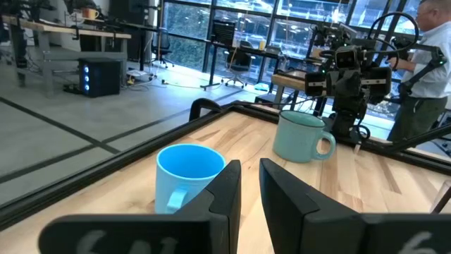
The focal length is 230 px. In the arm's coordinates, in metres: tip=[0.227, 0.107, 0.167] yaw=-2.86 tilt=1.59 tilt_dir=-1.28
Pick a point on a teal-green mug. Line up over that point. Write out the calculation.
Teal-green mug: pixel (299, 134)
Going straight down, the gripper lands: below the image
Error right in the image ≈ 0.166 m
Error up in the image ≈ 0.379 m
Image right, in the arm's axes = (cos(yaw), sin(yaw)) = (cos(-2.86), sin(-2.86)) = (-0.961, -0.278)
Image up, in the arm's axes = (-sin(yaw), cos(yaw)) = (0.278, -0.961)
Move = error right × image right + error up × image up = 0.166 × (-0.961, -0.278) + 0.379 × (0.278, -0.961) = (-0.054, -0.410) m
Goal = tip + move = (0.227, 0.107) + (-0.054, -0.410) = (0.173, -0.303) m
Distance to move = √((-0.054)² + (-0.410)²) = 0.414 m
Already lined up (within 0.02 m)? 0.414 ≥ 0.02, so no
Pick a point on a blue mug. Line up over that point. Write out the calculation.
Blue mug: pixel (190, 163)
Going straight down, the gripper lands: below the image
Error right in the image ≈ -0.047 m
Error up in the image ≈ 0.198 m
Image right, in the arm's axes = (cos(yaw), sin(yaw)) = (cos(-2.86), sin(-2.86)) = (-0.961, -0.278)
Image up, in the arm's axes = (-sin(yaw), cos(yaw)) = (0.278, -0.961)
Move = error right × image right + error up × image up = -0.047 × (-0.961, -0.278) + 0.198 × (0.278, -0.961) = (0.100, -0.177) m
Goal = tip + move = (0.227, 0.107) + (0.100, -0.177) = (0.327, -0.070) m
Distance to move = √(0.100² + (-0.177)²) = 0.203 m
Already lined up (within 0.02 m)? 0.203 ≥ 0.02, so no
